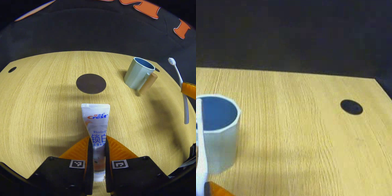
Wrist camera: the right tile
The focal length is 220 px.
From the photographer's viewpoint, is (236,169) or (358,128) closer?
(236,169)

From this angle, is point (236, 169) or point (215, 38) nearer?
point (236, 169)

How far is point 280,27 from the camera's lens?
430 mm

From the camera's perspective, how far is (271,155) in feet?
1.03

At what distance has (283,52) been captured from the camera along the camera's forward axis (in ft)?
1.58

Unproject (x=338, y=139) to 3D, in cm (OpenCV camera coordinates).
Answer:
(8.3, 7.9, 37.3)

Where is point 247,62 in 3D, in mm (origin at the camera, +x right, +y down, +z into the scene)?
(-107, -93, 495)

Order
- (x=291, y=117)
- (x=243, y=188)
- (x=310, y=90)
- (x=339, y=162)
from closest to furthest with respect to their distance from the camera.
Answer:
1. (x=243, y=188)
2. (x=339, y=162)
3. (x=291, y=117)
4. (x=310, y=90)

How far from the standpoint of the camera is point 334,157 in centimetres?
33.5

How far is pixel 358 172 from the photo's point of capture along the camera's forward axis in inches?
12.58

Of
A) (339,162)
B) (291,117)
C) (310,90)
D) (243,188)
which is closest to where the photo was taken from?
(243,188)

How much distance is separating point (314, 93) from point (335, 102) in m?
0.05

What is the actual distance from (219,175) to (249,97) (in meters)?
0.20

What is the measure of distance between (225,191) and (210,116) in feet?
0.57

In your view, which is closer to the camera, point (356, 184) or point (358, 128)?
point (356, 184)

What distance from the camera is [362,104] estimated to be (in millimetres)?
482

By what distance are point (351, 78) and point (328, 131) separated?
0.23m

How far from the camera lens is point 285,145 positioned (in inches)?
13.30

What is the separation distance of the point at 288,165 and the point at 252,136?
0.08 metres

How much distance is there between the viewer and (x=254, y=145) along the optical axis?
12.83 inches

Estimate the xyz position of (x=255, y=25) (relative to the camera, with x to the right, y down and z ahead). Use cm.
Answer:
(-6.9, -16.8, 41.9)

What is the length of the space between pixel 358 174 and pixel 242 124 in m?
0.22

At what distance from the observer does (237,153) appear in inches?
12.03
